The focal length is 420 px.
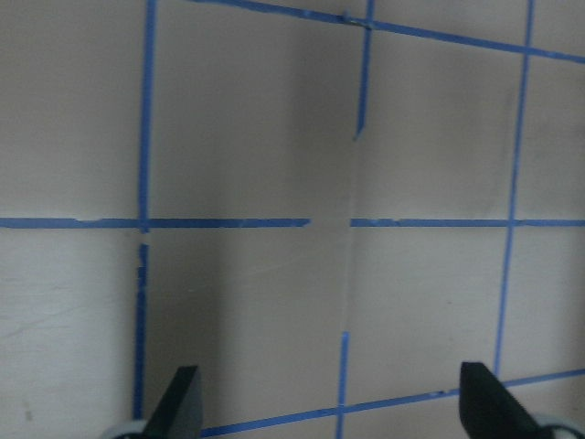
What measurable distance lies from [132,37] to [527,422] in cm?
45.4

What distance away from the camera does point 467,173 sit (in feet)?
1.868

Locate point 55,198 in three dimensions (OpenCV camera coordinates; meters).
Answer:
(-0.235, -0.023, 0.416)

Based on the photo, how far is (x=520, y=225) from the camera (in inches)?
23.88

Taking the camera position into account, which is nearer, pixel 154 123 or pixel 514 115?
pixel 154 123

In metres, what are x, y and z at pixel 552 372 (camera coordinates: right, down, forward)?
(0.399, 0.235, 0.655)

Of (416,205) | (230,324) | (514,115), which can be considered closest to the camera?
(230,324)

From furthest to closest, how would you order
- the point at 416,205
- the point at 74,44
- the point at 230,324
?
the point at 416,205
the point at 230,324
the point at 74,44

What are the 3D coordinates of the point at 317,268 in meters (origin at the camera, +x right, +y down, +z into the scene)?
(0.027, 0.057, 0.511)

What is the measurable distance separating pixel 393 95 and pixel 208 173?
247mm

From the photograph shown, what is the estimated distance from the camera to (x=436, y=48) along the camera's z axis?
53.7 centimetres

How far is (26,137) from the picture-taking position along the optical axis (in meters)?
0.404

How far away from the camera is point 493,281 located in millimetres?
599

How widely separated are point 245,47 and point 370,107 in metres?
0.164

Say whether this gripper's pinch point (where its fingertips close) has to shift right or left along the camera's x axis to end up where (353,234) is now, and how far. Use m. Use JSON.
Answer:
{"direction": "right", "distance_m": 0.059}

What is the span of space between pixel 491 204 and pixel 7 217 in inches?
22.68

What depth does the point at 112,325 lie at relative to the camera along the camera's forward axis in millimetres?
442

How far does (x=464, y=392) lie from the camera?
14.2cm

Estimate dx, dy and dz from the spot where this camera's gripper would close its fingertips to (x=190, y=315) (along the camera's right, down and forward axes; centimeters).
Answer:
(-12.8, 4.6, 30.7)

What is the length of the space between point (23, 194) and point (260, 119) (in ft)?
0.814

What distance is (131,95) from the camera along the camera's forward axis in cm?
43.0

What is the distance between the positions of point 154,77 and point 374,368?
43.4 centimetres

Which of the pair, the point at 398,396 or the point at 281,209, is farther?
the point at 398,396

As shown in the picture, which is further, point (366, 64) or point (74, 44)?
point (366, 64)

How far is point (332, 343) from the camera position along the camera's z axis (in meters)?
0.526

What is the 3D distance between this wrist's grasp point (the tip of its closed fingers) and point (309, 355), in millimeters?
373

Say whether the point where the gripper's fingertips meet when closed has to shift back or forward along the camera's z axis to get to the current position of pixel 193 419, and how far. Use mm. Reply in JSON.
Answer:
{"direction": "back", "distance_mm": 25}
